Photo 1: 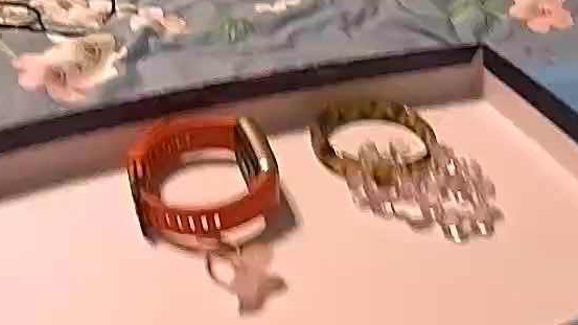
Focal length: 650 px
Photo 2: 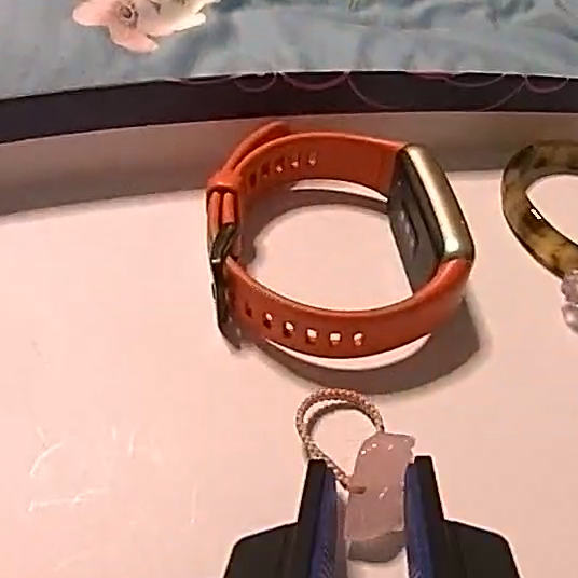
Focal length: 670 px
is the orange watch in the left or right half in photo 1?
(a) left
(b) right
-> (a)
